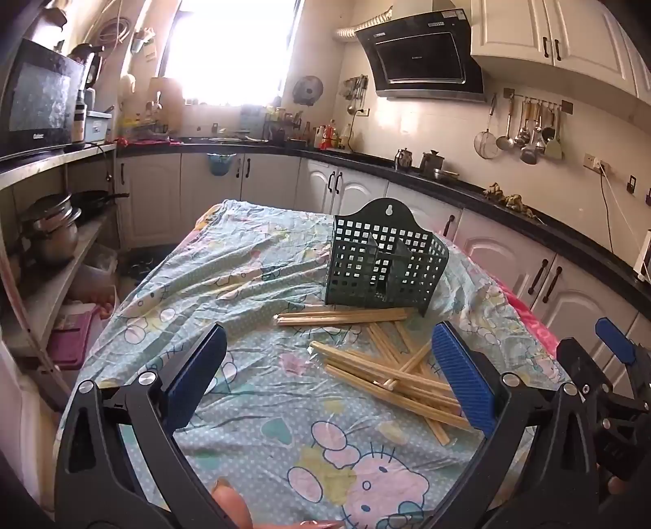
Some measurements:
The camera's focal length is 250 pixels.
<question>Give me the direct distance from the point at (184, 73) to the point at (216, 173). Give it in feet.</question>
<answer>3.5</answer>
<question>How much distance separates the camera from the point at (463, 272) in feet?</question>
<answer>1.8</answer>
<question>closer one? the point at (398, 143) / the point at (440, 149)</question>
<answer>point at (440, 149)</answer>
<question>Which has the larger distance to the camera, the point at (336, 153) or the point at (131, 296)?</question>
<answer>point at (336, 153)</answer>
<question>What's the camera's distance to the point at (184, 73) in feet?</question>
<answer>4.3</answer>
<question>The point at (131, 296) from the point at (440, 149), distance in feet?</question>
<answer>5.4</answer>
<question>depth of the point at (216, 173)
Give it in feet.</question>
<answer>4.4</answer>
